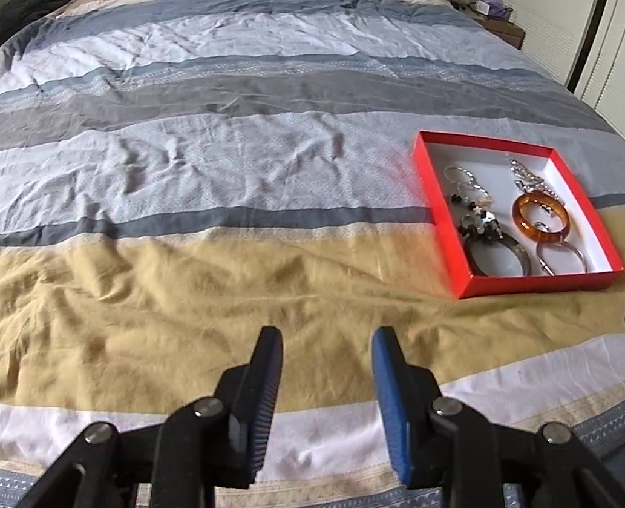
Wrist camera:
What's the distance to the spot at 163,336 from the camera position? 25.9 centimetres
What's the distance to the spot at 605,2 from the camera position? 89.8 centimetres
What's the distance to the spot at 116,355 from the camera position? 24.7 centimetres
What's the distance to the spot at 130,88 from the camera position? 52.7 centimetres
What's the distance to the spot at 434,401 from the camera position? 7.9 centimetres
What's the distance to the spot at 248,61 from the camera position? 60.3 centimetres
